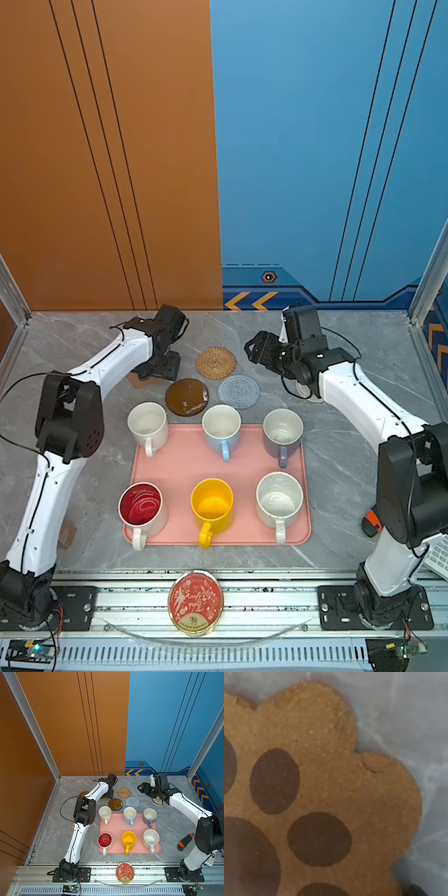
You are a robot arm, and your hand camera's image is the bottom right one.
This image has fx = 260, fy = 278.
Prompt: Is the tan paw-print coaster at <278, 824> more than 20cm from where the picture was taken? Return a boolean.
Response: false

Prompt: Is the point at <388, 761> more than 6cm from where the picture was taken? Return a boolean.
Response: true

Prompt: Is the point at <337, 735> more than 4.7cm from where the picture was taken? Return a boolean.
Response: true

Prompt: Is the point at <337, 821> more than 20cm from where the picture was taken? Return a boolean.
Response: false

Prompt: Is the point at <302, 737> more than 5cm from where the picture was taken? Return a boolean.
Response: true

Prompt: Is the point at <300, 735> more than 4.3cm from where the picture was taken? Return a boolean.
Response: true

